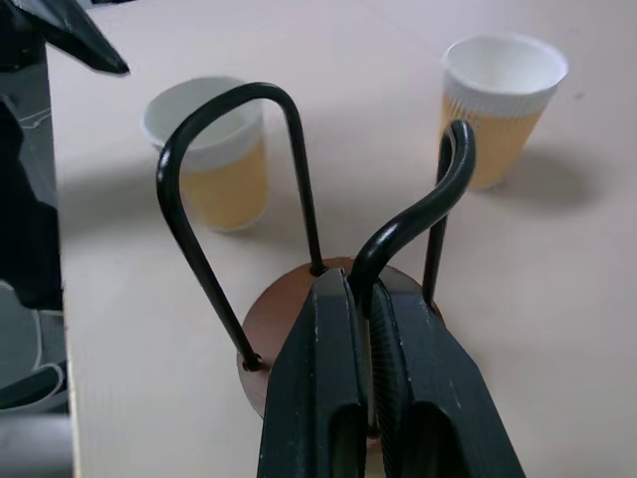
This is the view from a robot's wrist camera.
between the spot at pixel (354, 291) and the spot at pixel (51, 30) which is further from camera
The spot at pixel (51, 30).

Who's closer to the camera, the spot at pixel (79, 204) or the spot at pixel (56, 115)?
The spot at pixel (79, 204).

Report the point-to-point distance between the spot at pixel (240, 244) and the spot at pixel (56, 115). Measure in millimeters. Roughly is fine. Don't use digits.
Two hundred seventy-two millimetres.

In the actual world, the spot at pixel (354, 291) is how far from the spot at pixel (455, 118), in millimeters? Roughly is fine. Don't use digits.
Two hundred twenty-two millimetres.

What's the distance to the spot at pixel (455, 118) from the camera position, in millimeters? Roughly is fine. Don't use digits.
Two hundred sixty-four millimetres.

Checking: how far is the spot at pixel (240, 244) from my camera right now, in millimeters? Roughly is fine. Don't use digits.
Two hundred seventy-eight millimetres.

